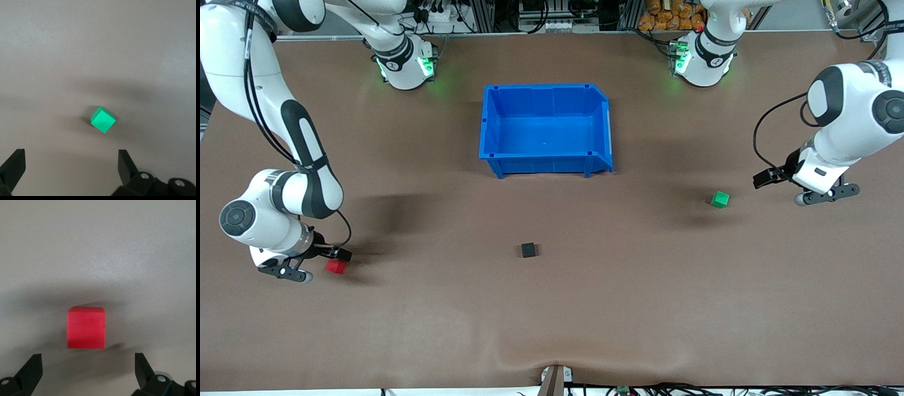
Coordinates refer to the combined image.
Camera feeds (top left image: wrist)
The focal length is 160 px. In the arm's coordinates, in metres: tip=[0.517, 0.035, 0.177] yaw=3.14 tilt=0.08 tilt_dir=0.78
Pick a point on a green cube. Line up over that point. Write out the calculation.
Green cube: pixel (103, 119)
Where the gripper would land: (81, 118)
Gap right in the picture ≈ 0.042 m
Gap up in the picture ≈ 0.006 m
Picture right, in the arm's axes = (cos(yaw), sin(yaw)) = (cos(3.14), sin(3.14)) = (-1.000, 0.002)
Picture up, in the arm's axes = (-sin(yaw), cos(yaw)) = (-0.002, -1.000)
Move = gap right * picture right + gap up * picture up = 0.042 * (-1.000, 0.002) + 0.006 * (-0.002, -1.000) = (-0.042, -0.006) m
Goal = tip + move = (0.517, 0.035) + (-0.042, -0.006) = (0.475, 0.029) m
Distance to move = sqrt((-0.042)^2 + (-0.006)^2) = 0.042 m
Lined up before the move (within 0.02 m)? 0.042 >= 0.02, so no
